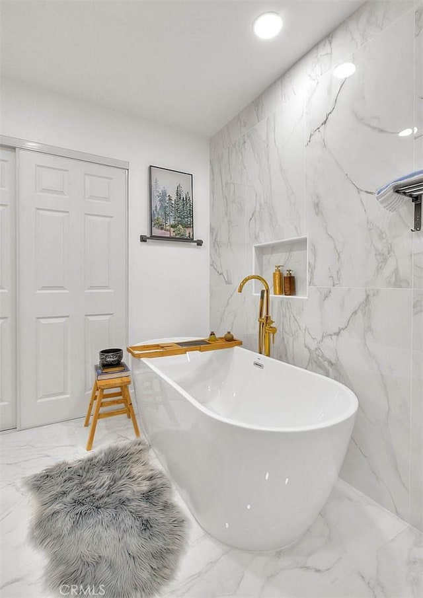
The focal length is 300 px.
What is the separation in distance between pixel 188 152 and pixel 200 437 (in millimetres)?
2584

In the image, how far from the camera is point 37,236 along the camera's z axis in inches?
90.0

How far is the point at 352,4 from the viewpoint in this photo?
5.16 ft

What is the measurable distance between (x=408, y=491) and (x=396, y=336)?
0.72m

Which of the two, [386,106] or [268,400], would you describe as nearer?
[386,106]

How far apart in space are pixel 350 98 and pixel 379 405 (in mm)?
1616

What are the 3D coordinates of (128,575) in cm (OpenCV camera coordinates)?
(-31, 103, 112)

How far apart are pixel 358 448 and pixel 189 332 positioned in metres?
1.74

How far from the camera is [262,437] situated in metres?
1.03

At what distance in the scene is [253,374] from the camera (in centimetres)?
215

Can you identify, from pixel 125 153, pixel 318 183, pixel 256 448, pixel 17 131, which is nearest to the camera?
pixel 256 448

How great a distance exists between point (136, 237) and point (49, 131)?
3.29 ft

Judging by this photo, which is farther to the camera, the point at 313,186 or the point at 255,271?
the point at 255,271

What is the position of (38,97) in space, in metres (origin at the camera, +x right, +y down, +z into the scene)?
(-1.30, -1.51, 2.26)

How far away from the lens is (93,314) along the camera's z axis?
2506 mm

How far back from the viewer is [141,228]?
2.70 metres

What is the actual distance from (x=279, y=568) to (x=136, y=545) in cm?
58

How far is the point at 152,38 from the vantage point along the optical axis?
6.00 ft

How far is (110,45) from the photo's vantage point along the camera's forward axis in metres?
1.88

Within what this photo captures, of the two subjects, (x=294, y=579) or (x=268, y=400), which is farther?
(x=268, y=400)

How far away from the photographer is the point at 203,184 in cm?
298

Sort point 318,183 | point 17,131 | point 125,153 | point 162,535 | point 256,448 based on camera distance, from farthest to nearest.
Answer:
point 125,153, point 17,131, point 318,183, point 162,535, point 256,448

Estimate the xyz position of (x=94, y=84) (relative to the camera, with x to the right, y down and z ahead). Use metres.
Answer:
(-0.87, -1.59, 2.23)
